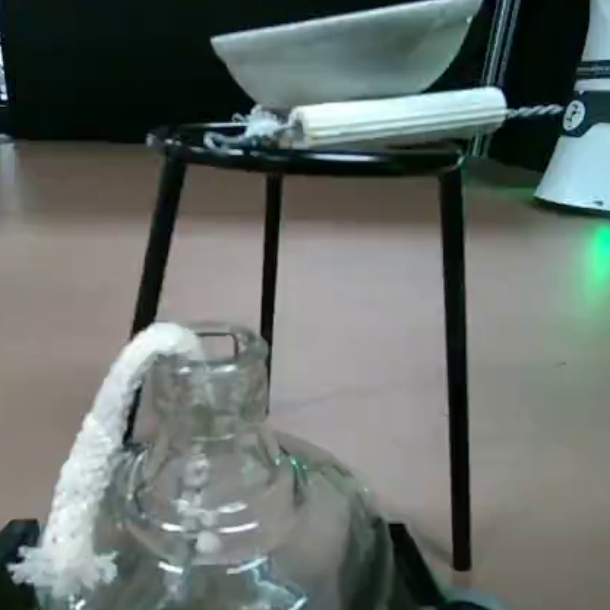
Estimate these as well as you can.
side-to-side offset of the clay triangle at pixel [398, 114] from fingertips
44 mm right
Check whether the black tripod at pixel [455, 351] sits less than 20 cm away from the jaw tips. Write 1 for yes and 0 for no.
1
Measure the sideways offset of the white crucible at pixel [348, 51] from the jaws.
32 mm right
